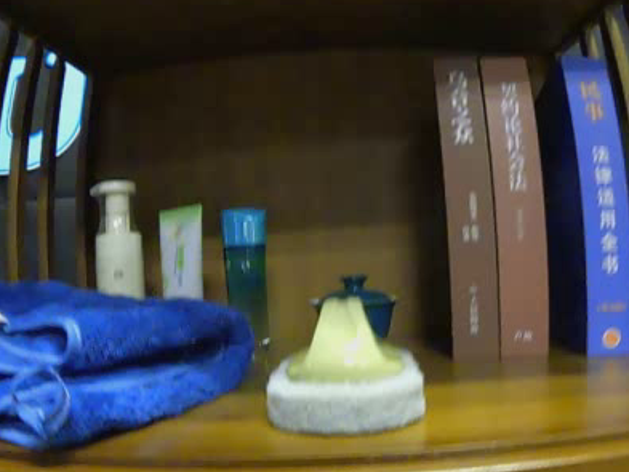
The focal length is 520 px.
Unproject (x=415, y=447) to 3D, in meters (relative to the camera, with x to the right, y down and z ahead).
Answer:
(0.038, 0.091, 0.180)

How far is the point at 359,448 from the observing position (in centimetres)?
18.3

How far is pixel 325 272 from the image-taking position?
20.89 inches

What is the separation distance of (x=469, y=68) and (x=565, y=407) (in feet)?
0.985

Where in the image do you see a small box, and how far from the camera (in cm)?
[181, 248], 44.9 cm

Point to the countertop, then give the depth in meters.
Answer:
(581, 397), 0.228 meters

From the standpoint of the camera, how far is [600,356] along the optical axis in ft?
1.077

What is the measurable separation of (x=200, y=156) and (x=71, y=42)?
0.209 m

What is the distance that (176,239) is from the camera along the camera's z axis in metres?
0.453

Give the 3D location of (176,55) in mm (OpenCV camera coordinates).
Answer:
(-155, -239, 547)

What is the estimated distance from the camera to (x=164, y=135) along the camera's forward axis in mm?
558

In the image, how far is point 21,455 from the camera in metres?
0.181

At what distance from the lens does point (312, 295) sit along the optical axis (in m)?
0.528

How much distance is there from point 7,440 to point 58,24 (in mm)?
428

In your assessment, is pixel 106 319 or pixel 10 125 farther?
pixel 10 125

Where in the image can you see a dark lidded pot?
(380, 319)

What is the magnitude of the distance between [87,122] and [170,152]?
0.111 m

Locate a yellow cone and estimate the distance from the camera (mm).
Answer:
(344, 381), 216 mm

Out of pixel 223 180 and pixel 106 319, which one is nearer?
pixel 106 319

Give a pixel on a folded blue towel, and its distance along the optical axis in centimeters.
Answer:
(61, 362), 21.3 centimeters

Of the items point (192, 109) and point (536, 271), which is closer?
point (536, 271)

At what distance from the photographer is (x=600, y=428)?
0.576 feet
